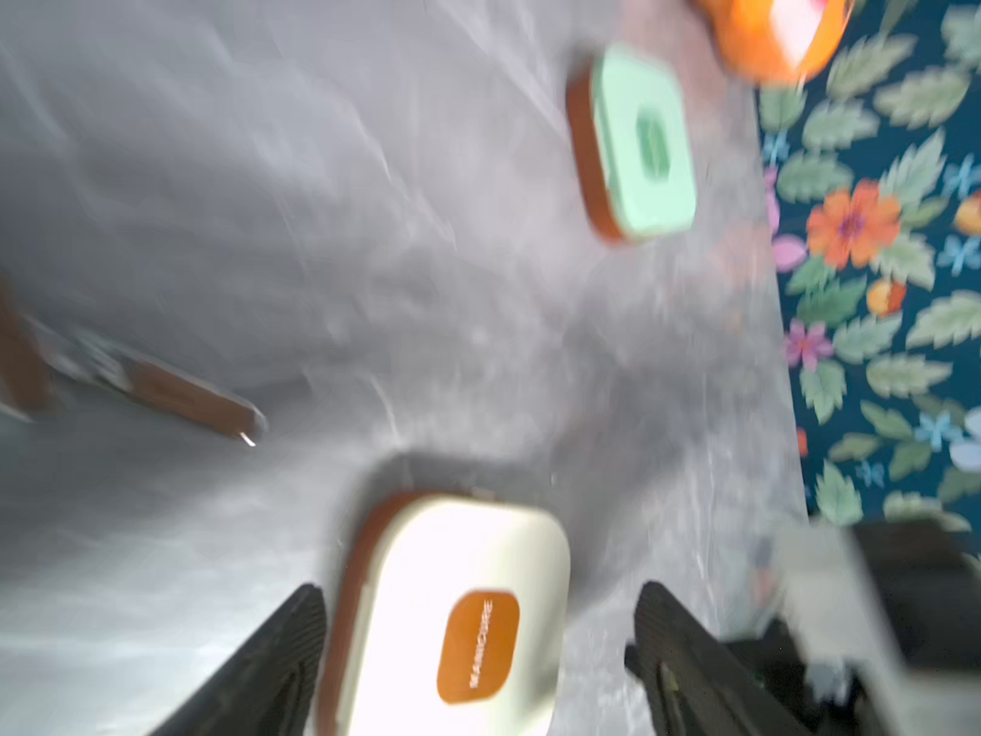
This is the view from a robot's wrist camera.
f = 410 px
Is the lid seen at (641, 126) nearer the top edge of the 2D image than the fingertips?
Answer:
Yes.
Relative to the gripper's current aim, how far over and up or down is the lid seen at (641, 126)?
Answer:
Move the gripper 10.2 cm to the right and 10.1 cm up.
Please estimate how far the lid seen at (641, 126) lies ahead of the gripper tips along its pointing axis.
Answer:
25.0 cm forward.
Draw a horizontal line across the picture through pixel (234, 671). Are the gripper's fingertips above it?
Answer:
Yes.
